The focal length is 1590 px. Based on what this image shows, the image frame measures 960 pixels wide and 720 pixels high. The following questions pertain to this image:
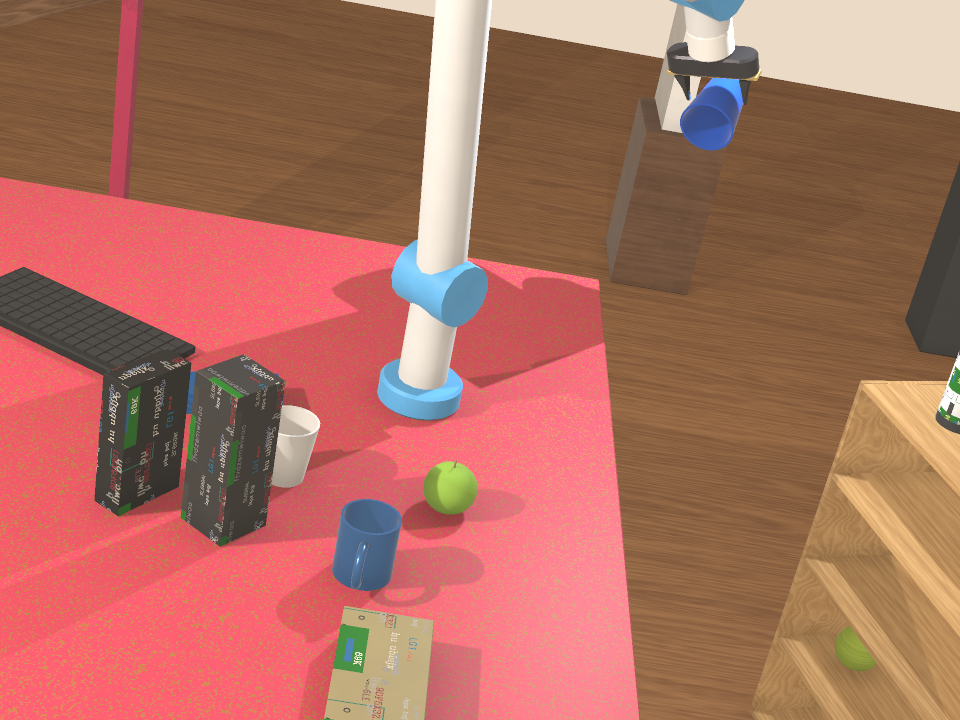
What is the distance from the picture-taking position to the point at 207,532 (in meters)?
1.769

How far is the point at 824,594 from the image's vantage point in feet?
8.946

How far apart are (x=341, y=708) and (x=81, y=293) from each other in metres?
0.891

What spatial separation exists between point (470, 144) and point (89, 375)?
0.572 m

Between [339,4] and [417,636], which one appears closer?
[417,636]

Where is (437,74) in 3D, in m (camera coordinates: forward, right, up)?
(1.848, -0.049, 0.331)

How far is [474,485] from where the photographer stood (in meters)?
1.878

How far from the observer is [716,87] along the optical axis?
2306mm

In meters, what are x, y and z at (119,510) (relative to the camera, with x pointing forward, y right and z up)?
(1.774, -0.401, -0.168)

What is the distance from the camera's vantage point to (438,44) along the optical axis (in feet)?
6.002

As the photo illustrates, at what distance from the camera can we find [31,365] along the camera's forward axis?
6.629 feet

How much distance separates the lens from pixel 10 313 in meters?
2.090

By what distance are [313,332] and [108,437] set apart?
0.527m

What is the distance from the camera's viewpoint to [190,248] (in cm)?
238.4

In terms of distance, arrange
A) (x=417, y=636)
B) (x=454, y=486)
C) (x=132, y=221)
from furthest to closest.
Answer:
(x=132, y=221) > (x=454, y=486) > (x=417, y=636)

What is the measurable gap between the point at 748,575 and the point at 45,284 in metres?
1.628

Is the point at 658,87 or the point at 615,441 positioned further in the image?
the point at 658,87

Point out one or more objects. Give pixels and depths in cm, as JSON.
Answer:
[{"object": "cup", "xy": [713, 114], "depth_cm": 236.1}]
